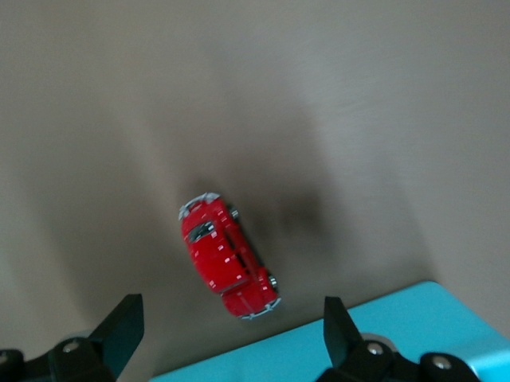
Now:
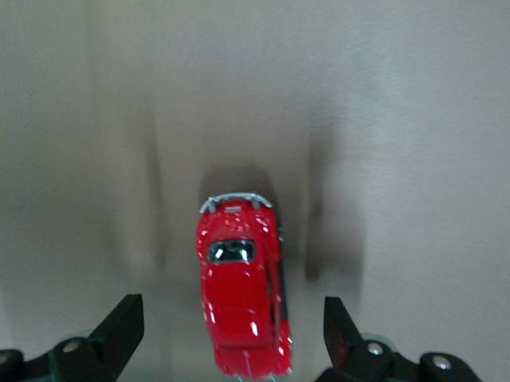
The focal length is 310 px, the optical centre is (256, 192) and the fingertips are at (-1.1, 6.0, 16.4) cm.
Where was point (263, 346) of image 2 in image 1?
[246, 285]
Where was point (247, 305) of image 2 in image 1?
[221, 261]
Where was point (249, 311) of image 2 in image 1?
[224, 263]
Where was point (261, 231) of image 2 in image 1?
[214, 215]
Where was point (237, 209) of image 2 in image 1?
[198, 207]
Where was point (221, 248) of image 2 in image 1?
[194, 232]
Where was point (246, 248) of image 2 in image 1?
[209, 227]
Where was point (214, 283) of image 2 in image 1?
[198, 254]
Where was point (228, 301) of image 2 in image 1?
[209, 262]
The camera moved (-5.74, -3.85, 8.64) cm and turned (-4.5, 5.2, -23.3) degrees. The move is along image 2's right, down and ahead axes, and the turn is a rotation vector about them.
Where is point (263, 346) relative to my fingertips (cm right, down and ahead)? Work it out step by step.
In image 1: (246, 285)
Lens distortion: small
Without the rotation = (246, 285) rotated by (4.5, -5.2, 23.3) degrees = (188, 244)
Parallax in y = 244 - 346 = -102 px
Pixels from centre = 244 - 192 = 52 px
Depth = (focal length * move down - pixels from centre * move ahead) / parallax = (310 * (-3.85) - 52 * 8.64) / (-102) = (-1193.5 - 449.28) / (-102) = -1642.78 / (-102) = 16.1 cm
Right of the camera = (x - centre x) * depth / focal length = (263 - 256) * 16.1 / 310 = 0.4 cm
Down from the camera = (y - centre y) * depth / focal length = (346 - 192) * 16.1 / 310 = 8.0 cm
From the fingertips = (right, down, depth) - fingertips = (0.4, 8.0, 16.1) - (-1.1, 6.0, 16.4) = (1.5, 2.0, -0.3) cm
Between the fingers? no
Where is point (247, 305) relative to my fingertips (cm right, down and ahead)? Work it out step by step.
In image 1: (221, 261)
Lens distortion: small
Without the rotation = (221, 261) rotated by (4.5, -5.2, 23.3) degrees = (174, 212)
Parallax in y = 212 - 305 = -93 px
Pixels from centre = 212 - 192 = 20 px
Depth = (focal length * move down - pixels from centre * move ahead) / parallax = (310 * (-3.85) - 20 * 8.64) / (-93) = (-1193.5 - 172.8) / (-93) = -1366.3 / (-93) = 14.7 cm
Right of the camera = (x - centre x) * depth / focal length = (247 - 256) * 14.7 / 310 = -0.4 cm
Down from the camera = (y - centre y) * depth / focal length = (305 - 192) * 14.7 / 310 = 5.4 cm
From the fingertips = (right, down, depth) - fingertips = (-0.4, 5.4, 14.7) - (-1.1, 6.0, 16.4) = (0.7, -0.6, -1.7) cm
Between the fingers? yes
